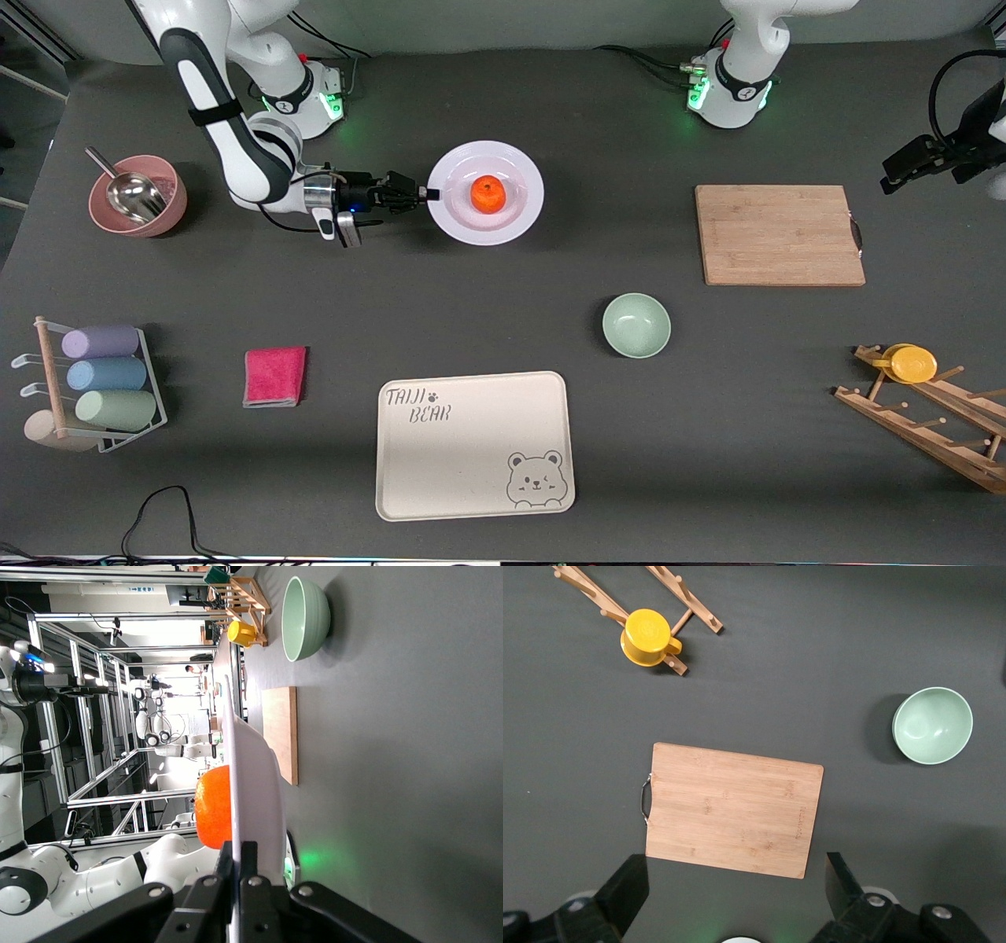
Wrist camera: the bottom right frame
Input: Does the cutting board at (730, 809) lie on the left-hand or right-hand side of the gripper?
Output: Left.
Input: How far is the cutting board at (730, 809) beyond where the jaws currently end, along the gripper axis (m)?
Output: 0.435 m.
